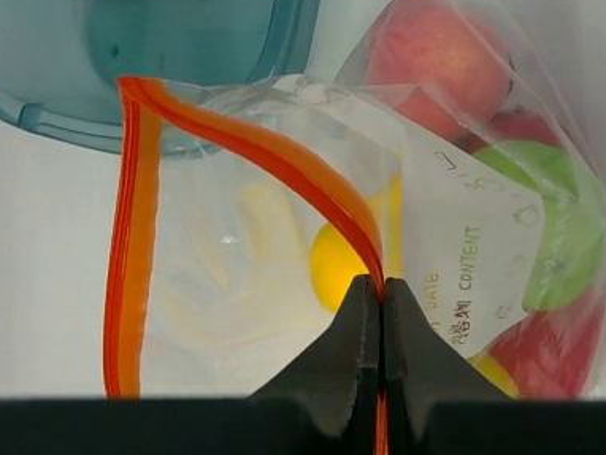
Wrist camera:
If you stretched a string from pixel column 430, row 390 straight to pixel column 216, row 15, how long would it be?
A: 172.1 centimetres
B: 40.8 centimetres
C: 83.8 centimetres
B
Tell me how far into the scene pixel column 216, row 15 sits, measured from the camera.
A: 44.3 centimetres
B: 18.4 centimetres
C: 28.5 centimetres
A
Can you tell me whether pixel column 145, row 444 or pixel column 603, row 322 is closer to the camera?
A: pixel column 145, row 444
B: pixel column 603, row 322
A
